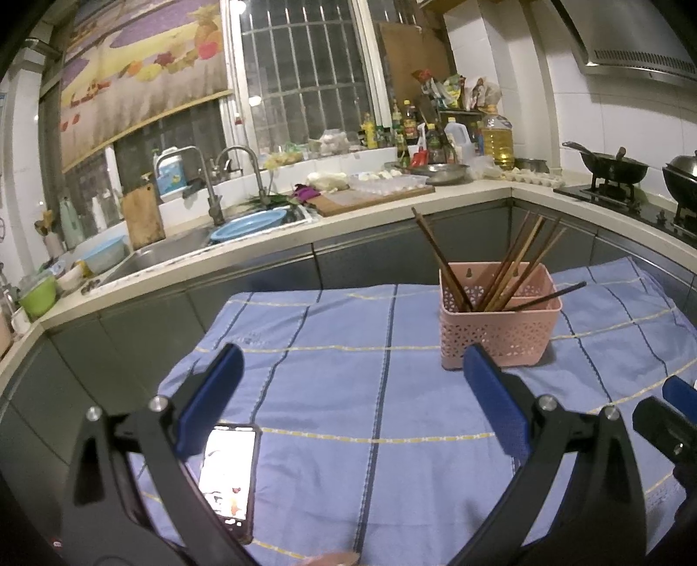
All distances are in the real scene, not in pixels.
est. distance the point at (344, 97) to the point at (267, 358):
1390 mm.
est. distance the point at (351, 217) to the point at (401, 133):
744 mm.
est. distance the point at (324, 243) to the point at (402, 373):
451 mm.
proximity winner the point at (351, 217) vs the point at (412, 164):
The point at (351, 217).
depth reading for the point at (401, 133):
1165 mm.
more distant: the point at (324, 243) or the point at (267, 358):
The point at (324, 243).
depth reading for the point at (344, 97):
1239 mm.
